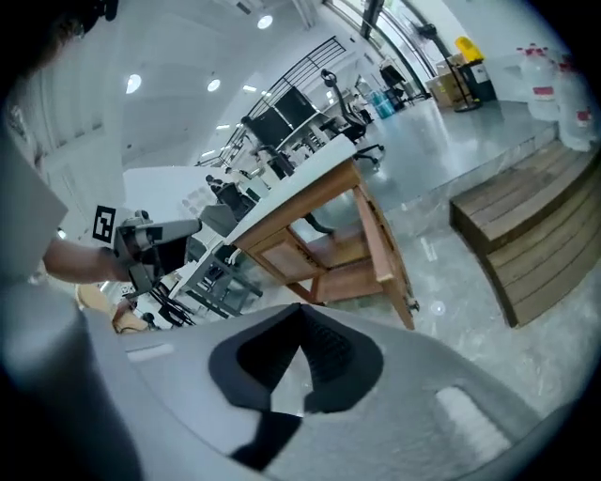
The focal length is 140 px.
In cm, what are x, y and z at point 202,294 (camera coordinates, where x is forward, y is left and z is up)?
(108.5, 88.1, -51.7)

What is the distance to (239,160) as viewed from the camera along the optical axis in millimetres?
6121

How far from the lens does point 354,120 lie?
3.737ft

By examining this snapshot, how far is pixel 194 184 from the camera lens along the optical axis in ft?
11.354

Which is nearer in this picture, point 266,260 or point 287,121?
point 266,260

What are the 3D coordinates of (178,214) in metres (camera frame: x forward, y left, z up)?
(2.847, 2.974, 0.558)

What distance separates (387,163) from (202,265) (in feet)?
6.520

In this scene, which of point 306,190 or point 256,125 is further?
point 256,125

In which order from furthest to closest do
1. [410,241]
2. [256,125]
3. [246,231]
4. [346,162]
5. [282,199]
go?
[256,125], [410,241], [246,231], [282,199], [346,162]

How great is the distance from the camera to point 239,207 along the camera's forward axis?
2.215 m

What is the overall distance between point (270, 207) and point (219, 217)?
1325mm

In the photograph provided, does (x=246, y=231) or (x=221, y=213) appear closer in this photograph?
(x=246, y=231)

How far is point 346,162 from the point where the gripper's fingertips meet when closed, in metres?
0.309

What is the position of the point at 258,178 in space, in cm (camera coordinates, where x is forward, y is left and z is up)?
(69.6, 21.6, 31.1)

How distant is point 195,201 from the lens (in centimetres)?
332.3

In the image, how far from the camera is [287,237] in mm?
484

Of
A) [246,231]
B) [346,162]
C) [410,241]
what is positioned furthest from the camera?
[410,241]

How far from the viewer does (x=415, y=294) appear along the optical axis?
0.554 m

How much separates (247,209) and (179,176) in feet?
9.613

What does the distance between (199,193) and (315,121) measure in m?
3.865

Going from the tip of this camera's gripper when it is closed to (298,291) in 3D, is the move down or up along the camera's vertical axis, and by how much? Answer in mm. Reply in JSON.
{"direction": "down", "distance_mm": 231}

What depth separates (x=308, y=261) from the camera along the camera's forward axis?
0.559 m

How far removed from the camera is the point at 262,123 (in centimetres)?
131.7

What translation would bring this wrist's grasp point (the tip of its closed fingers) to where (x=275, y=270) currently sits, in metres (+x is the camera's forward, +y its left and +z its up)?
(0.551, 0.109, -0.102)

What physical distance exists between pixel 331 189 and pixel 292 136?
1155mm

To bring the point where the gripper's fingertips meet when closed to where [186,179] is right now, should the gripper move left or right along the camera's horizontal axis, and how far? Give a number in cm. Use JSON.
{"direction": "left", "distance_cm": 327.2}

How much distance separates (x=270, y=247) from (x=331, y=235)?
0.313 meters
